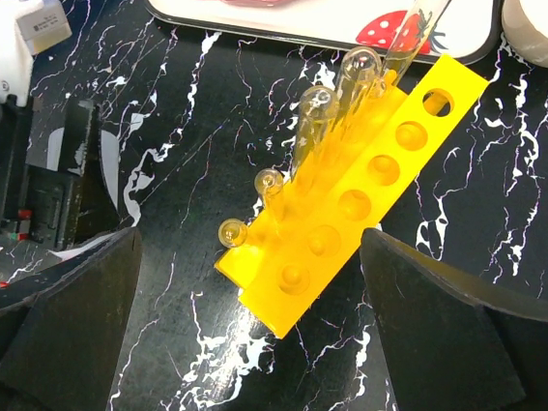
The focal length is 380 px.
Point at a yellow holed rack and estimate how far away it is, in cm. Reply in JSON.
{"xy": [296, 248], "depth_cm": 25.3}
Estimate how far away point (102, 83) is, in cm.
38.7
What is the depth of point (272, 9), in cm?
38.1
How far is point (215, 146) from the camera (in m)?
0.37
